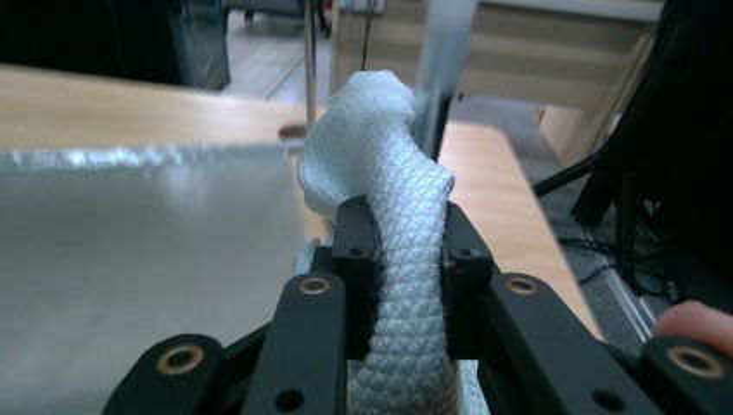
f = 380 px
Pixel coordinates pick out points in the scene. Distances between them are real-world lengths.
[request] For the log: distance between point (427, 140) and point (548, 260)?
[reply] 0.244 metres
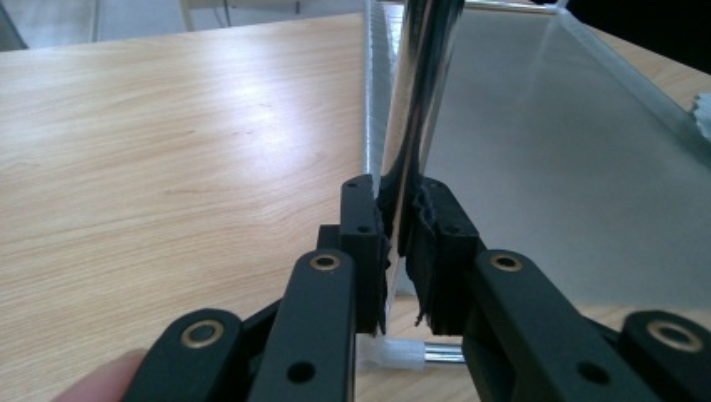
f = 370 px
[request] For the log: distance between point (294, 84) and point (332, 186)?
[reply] 0.133 metres
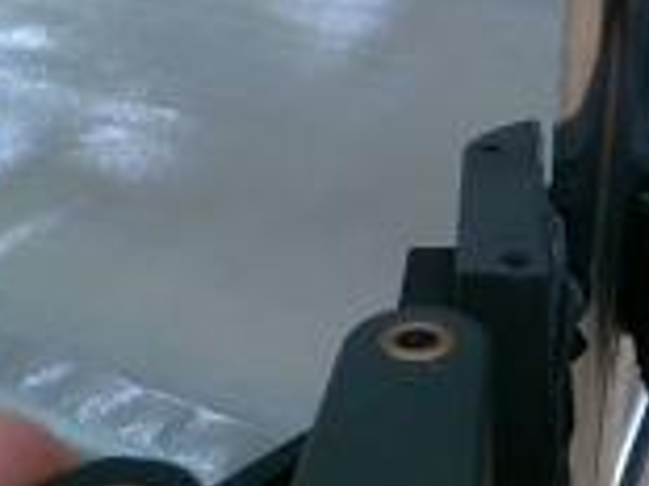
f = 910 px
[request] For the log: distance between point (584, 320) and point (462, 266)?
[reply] 0.025 metres
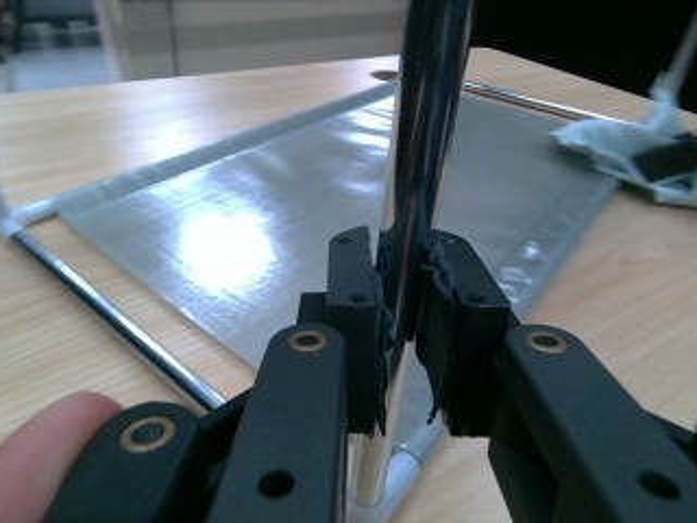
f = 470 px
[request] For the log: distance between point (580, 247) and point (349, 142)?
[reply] 0.205 metres
